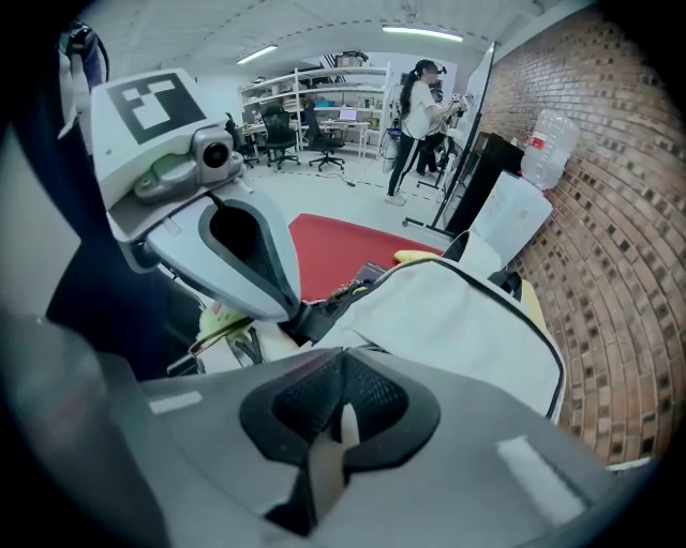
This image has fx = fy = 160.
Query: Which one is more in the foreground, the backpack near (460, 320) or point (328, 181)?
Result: backpack near (460, 320)
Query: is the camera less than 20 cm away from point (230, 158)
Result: Yes
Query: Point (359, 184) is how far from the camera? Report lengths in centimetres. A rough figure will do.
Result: 210
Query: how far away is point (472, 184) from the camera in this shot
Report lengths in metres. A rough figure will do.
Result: 1.08
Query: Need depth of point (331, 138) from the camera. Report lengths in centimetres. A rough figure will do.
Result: 222
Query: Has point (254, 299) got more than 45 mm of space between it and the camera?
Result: Yes
